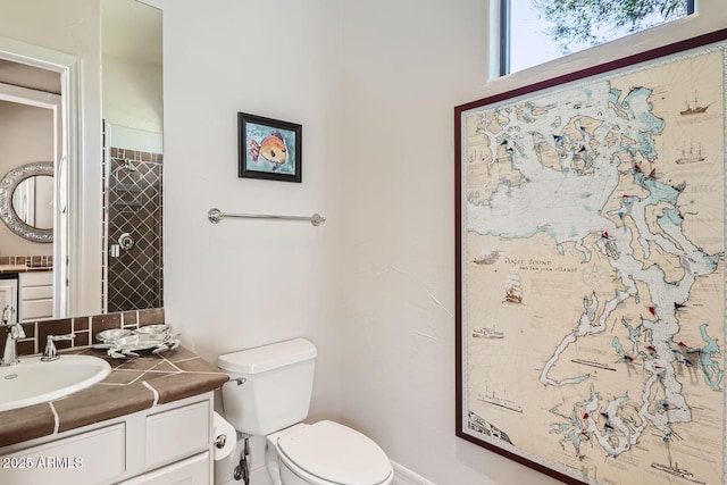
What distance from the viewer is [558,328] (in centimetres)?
129

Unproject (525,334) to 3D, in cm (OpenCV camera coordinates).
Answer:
(57, 32, 137)

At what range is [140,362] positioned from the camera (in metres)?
1.24

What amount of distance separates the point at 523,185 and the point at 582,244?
0.92 feet

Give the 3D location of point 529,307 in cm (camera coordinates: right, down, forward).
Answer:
(58, 23, 136)

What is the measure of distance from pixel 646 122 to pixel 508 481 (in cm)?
128

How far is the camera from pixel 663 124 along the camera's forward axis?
108 centimetres

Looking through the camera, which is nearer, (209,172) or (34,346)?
(34,346)

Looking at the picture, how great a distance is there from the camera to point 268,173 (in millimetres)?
1831

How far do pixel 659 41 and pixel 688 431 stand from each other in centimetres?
108

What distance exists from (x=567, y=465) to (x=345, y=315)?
116 cm

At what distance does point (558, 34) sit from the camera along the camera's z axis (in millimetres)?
1376

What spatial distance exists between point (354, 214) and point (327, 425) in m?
1.00

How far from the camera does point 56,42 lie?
1336 mm

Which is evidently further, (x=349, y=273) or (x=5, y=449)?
(x=349, y=273)

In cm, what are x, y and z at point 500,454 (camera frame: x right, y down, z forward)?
(50, 78, 144)

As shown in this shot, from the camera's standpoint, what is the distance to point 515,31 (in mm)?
1487

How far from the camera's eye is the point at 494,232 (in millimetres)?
1452

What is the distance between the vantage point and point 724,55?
991mm

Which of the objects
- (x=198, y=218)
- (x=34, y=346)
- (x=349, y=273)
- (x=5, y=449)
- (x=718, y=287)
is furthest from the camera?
(x=349, y=273)

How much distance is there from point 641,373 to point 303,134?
1.68m

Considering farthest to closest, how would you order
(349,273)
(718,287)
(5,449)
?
(349,273), (718,287), (5,449)
